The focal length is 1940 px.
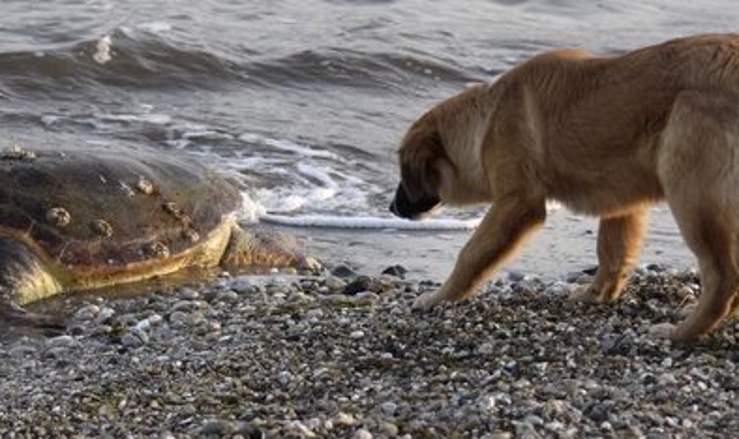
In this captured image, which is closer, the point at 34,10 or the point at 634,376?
the point at 634,376

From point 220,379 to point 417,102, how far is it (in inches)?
268

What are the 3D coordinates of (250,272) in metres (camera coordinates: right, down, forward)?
(-0.62, 0.28, 10.00)

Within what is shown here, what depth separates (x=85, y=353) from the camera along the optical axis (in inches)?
312

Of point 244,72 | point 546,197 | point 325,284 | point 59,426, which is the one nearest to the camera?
point 59,426

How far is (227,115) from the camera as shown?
1304 cm

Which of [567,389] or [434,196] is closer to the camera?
[567,389]

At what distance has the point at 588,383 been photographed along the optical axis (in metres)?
6.57

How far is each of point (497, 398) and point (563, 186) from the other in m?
1.39

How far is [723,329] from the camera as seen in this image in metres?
7.32

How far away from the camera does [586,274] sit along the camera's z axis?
924cm

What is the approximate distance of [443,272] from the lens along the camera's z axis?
9.68 metres

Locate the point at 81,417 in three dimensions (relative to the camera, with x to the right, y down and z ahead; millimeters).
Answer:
(-962, 661, 6476)

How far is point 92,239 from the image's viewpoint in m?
9.53

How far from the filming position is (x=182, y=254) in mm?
9876

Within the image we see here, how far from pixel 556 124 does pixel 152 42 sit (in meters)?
7.25

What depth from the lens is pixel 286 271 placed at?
996 cm

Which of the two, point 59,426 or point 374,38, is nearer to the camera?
point 59,426

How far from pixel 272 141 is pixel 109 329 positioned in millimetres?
4239

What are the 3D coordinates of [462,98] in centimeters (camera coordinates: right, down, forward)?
(38, -49, 790)

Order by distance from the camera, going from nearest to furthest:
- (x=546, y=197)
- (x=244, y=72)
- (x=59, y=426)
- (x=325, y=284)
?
(x=59, y=426) → (x=546, y=197) → (x=325, y=284) → (x=244, y=72)

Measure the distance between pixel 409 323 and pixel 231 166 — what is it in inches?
173

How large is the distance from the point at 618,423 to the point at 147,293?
152 inches
